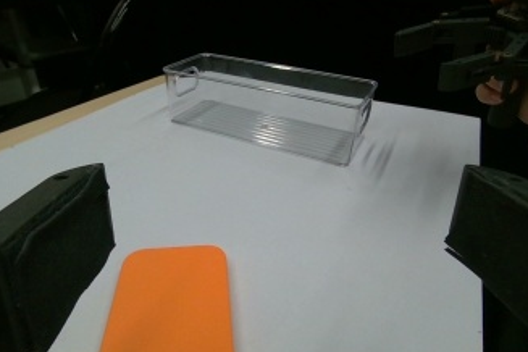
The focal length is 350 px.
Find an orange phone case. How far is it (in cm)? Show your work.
Position in the image: (168, 325)
Endpoints: (112, 307), (230, 307)
Size in the image = 230 - 112 = 118 px
Real size ≈ 7.4 cm
Distance = focal length × real size / size in the image = 350 × 7.4 / 118 = 21.9 cm
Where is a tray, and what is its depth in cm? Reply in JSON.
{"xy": [293, 108], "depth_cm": 39.5}
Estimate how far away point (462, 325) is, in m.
0.230
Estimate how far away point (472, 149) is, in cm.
44.8
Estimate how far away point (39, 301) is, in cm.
6.1
